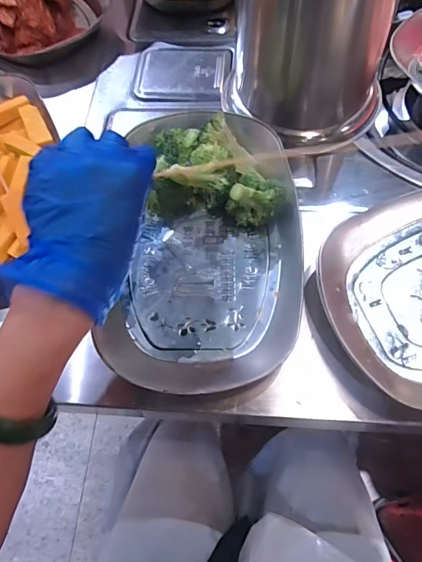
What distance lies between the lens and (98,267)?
9.42 inches

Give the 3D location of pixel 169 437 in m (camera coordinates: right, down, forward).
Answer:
(-0.056, 0.212, 0.562)

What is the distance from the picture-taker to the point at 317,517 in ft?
1.58

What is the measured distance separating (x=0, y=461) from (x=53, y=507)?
2.756 ft

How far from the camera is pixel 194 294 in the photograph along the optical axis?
0.33m

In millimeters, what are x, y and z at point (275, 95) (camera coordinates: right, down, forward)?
(58, -168, 375)

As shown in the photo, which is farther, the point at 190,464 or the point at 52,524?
the point at 52,524

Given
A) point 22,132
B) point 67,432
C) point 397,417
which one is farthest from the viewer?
point 67,432

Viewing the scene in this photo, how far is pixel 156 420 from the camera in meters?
0.60

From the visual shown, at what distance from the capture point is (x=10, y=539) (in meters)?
0.89

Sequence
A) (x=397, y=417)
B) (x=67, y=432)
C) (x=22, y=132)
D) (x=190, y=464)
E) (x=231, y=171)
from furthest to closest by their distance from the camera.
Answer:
(x=67, y=432) > (x=190, y=464) > (x=22, y=132) > (x=231, y=171) > (x=397, y=417)

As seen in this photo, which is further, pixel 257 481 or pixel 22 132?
pixel 257 481

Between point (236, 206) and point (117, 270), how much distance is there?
0.14 metres

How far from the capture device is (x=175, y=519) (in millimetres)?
494

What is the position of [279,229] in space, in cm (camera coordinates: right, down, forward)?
(5.7, -4.3, 34.7)

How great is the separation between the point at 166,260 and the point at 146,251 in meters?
0.02

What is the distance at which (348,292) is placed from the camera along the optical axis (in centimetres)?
32.1

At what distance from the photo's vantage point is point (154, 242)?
0.35 meters

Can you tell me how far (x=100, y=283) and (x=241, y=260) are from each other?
13.7 centimetres

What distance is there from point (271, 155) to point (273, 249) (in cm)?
9.1

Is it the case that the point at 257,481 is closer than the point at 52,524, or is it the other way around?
the point at 257,481

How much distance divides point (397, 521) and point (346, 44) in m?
1.10

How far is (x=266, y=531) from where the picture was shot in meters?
0.45
